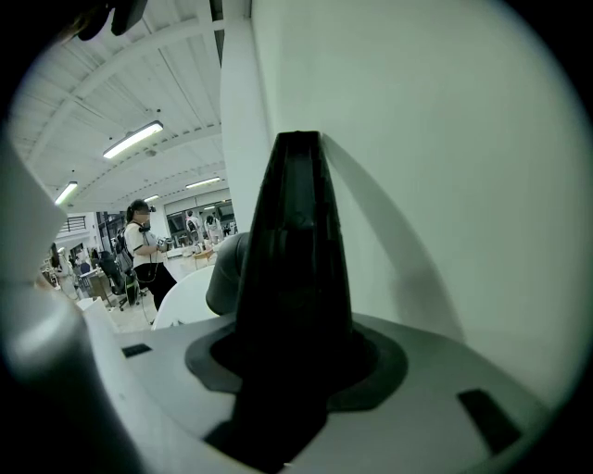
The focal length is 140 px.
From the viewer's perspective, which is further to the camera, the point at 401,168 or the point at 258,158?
the point at 258,158

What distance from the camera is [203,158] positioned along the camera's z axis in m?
2.913

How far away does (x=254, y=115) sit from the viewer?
45.2 cm

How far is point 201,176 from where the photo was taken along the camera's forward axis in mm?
3758

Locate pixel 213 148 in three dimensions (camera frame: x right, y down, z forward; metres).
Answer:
(-1.935, -2.076, 2.617)

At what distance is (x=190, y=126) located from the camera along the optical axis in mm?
1671

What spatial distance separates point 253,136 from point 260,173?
161 millimetres

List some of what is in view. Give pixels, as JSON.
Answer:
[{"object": "dark floor nozzle", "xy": [296, 240]}]

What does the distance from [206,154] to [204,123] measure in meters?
1.178

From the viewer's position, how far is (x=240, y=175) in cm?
49.3

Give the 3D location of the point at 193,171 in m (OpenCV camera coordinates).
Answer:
(-3.133, -2.008, 3.398)

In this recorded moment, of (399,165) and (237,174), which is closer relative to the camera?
(399,165)

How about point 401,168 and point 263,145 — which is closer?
point 401,168

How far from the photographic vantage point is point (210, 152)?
2729mm

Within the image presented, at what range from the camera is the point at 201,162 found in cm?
305.9

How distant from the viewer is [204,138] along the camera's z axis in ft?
6.337

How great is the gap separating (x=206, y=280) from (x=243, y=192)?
0.920m

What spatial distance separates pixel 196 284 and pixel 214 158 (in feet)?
11.708
